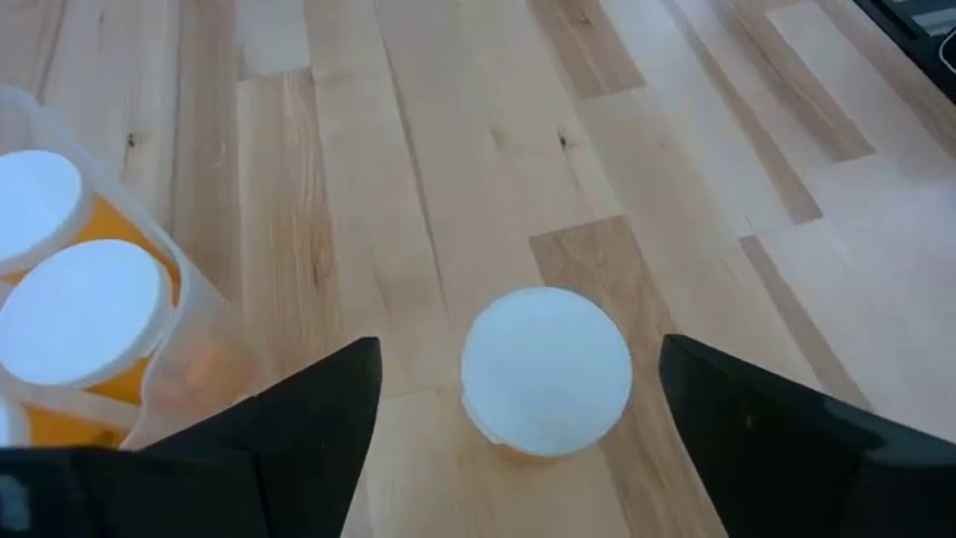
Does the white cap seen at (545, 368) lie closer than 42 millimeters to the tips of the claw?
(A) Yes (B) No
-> A
